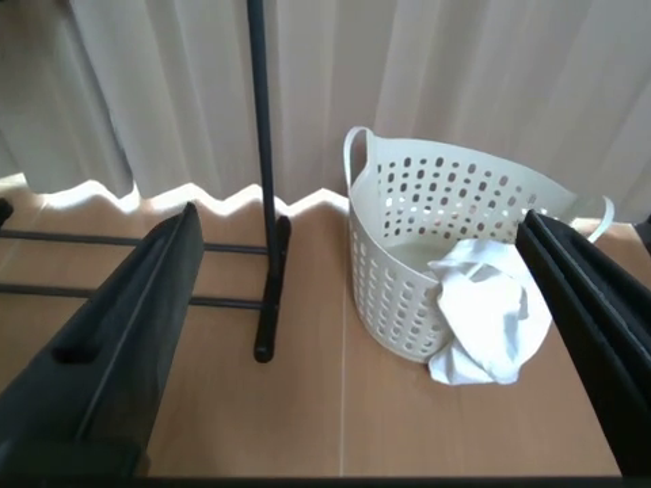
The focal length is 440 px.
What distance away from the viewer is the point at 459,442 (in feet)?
2.709

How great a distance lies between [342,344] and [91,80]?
80.2cm

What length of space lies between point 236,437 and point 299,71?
74.3 centimetres

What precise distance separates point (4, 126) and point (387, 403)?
108.3 cm

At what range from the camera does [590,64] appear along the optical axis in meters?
0.899

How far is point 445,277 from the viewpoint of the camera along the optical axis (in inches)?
26.07

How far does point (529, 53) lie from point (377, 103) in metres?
0.325

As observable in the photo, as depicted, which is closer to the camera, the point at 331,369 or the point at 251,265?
the point at 331,369

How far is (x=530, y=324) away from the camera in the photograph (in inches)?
23.68

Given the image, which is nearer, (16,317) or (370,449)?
(370,449)

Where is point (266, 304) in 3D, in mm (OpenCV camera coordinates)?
(-131, 135, 986)

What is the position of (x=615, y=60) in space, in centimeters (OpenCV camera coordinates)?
(60.0, -38.1, 89.2)

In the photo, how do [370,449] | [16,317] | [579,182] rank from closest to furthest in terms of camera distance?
1. [370,449]
2. [16,317]
3. [579,182]

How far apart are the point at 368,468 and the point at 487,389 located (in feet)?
0.991

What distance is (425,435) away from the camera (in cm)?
83.2

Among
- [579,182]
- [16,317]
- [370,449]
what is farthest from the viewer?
[579,182]

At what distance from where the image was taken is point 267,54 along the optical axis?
0.914m

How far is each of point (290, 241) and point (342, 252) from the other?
0.139 metres

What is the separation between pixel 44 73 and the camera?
999 mm

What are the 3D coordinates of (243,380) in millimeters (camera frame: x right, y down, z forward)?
(-165, 276, 888)

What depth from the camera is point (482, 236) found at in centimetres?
101.5

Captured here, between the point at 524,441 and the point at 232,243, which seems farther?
the point at 232,243

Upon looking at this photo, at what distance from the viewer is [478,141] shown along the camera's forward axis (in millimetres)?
1054
